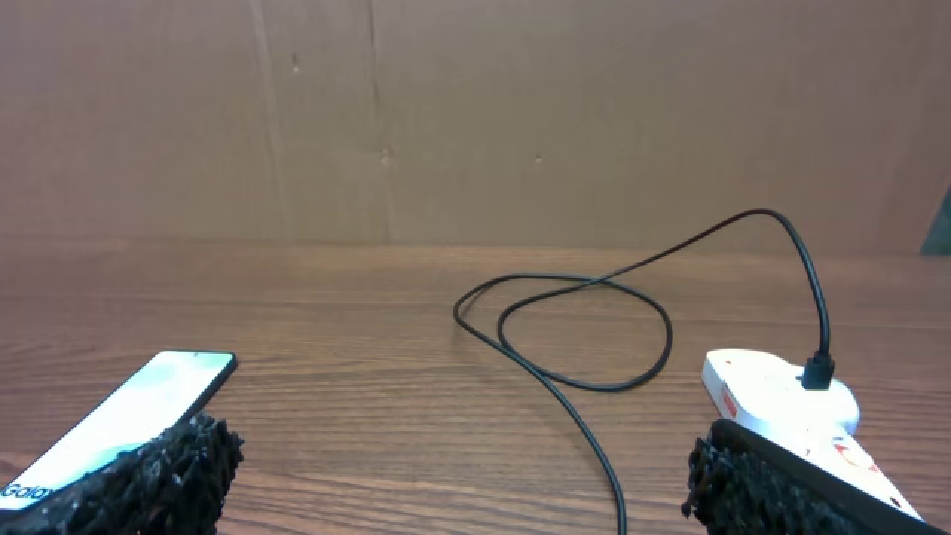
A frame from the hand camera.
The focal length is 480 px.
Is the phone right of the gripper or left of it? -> left
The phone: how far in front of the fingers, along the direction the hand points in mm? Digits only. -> 234
